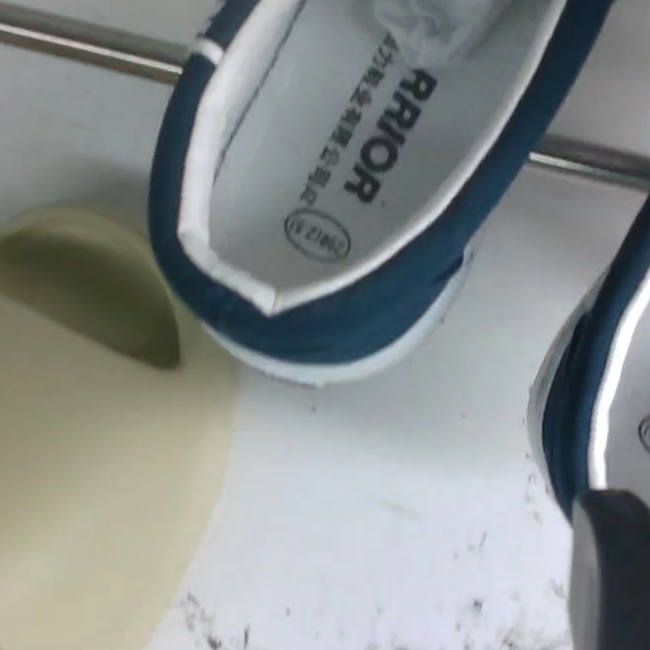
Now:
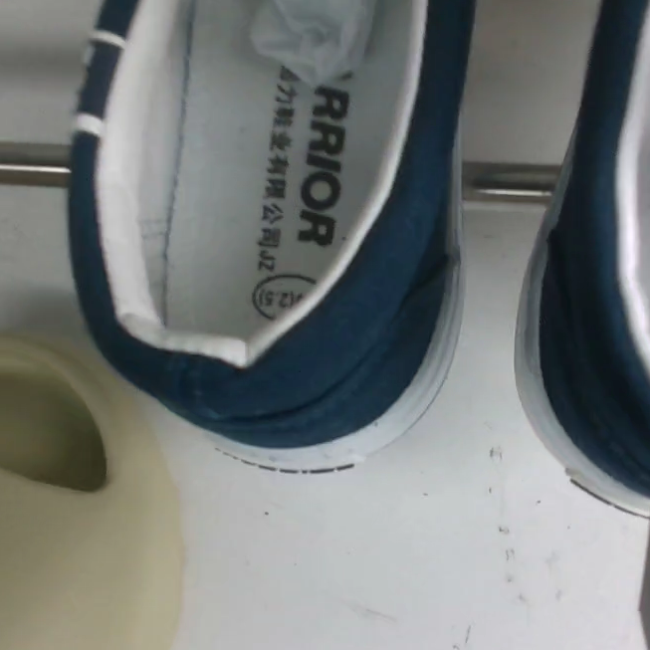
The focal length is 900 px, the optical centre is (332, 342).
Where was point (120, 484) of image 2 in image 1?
[191, 369]
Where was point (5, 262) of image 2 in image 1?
[82, 129]
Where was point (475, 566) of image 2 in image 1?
[497, 482]
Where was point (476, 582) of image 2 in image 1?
[496, 496]
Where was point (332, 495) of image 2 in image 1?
[377, 401]
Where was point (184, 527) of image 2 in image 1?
[234, 410]
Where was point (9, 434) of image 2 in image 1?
[81, 301]
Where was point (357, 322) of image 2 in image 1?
moved
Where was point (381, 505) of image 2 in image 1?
[421, 417]
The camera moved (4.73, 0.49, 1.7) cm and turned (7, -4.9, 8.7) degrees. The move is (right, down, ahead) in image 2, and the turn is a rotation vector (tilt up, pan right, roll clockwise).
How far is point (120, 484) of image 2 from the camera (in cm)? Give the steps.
Same point in image 1: (191, 369)
Lens distortion: small
Corrected for the turn = (191, 369) rotated by (-7, 4.9, -8.7) degrees = (282, 494)
Parallax in x = 282 - 120 = 162 px
Pixels from centre = 282 - 332 = -50 px
Depth = (focal length * move right - pixels from centre * move ahead) / parallax = (900 * 4.73 - (-50) * 1.7) / 162 = (4257 - (-85)) / 162 = 4342 / 162 = 26.8 cm
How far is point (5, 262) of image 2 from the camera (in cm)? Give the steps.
Same point in image 1: (82, 129)
Lens distortion: small
Corrected for the turn = (82, 129) rotated by (-7, 4.9, -8.7) degrees = (147, 278)
Parallax in x = 147 - 5 = 142 px
Pixels from centre = 147 - 332 = -185 px
Depth = (focal length * move right - pixels from centre * move ahead) / parallax = (900 * 4.73 - (-185) * 1.7) / 142 = (4257 - (-314.5)) / 142 = 4571.5 / 142 = 32.2 cm
